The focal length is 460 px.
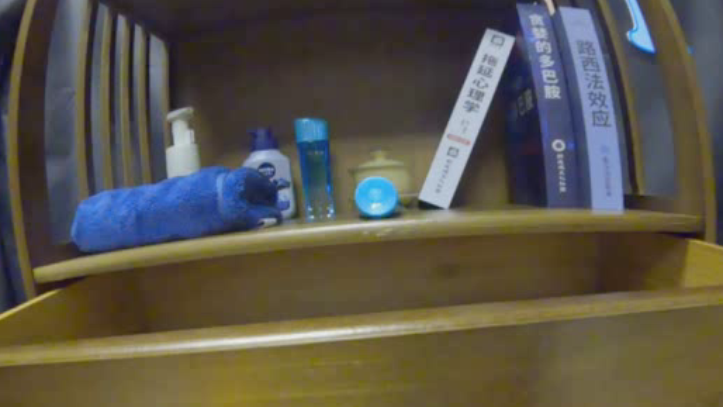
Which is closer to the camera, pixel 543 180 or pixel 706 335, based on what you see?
pixel 706 335

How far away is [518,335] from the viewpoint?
0.109 metres

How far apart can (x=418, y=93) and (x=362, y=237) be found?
42.2 centimetres

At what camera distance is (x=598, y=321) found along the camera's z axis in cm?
11.0

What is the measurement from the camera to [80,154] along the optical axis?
0.396 m

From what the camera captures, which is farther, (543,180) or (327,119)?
(327,119)

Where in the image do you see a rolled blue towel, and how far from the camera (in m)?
[169,209], 0.347 m

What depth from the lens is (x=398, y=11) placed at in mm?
655

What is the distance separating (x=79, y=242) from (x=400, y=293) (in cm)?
28.7

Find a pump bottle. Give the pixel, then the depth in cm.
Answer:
[182, 145], 55.1 cm

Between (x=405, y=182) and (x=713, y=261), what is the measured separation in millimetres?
356

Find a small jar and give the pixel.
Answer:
[383,171]

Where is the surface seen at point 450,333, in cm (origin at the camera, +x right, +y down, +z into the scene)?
(2.3, 3.6, 10.9)

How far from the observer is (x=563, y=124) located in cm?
42.9

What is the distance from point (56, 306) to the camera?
27.4 cm

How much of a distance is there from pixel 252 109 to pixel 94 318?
42.3 cm

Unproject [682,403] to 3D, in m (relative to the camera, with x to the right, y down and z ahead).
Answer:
(0.107, 0.065, 0.111)

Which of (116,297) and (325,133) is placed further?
(325,133)

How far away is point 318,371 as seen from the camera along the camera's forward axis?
10.9 centimetres

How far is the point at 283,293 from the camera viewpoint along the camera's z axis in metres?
0.383
